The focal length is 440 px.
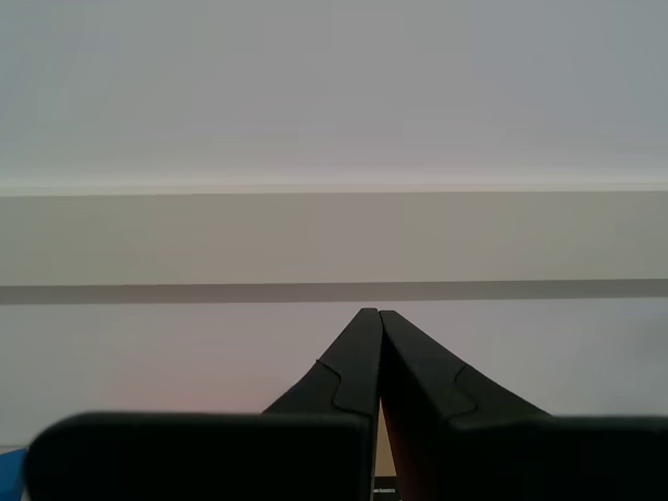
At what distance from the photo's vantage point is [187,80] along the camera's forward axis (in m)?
0.264

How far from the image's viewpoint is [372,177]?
27.8 centimetres

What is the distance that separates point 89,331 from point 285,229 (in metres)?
0.165

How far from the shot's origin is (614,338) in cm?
31.4

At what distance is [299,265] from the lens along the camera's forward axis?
295 mm

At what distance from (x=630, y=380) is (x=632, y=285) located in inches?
2.86

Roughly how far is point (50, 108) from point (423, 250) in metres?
0.255

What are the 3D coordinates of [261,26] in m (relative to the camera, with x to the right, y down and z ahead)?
(-0.043, -0.133, 0.256)

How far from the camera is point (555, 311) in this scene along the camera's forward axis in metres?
0.311

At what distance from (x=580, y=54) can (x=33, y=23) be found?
329 millimetres

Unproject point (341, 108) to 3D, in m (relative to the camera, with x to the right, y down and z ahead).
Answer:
(0.005, -0.087, 0.267)

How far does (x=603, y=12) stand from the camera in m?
0.251

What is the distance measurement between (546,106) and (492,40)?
0.052m

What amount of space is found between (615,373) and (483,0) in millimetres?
274

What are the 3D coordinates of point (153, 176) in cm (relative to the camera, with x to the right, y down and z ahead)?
(-11.6, -4.7, 27.8)

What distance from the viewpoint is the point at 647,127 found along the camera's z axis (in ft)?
0.879

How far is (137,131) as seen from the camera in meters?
0.271

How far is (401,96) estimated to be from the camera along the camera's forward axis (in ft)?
0.870
